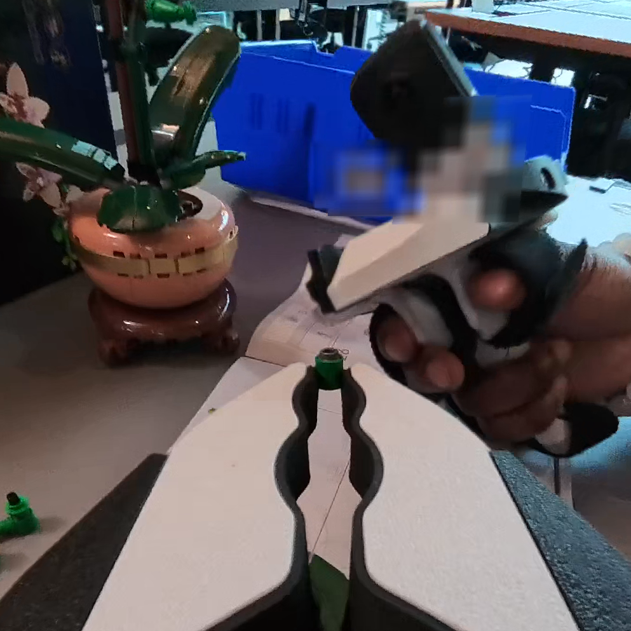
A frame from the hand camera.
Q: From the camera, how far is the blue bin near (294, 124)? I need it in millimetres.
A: roughly 442 millimetres
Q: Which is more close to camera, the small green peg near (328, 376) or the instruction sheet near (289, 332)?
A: the small green peg
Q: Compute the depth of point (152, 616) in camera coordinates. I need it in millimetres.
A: roughly 62 millimetres
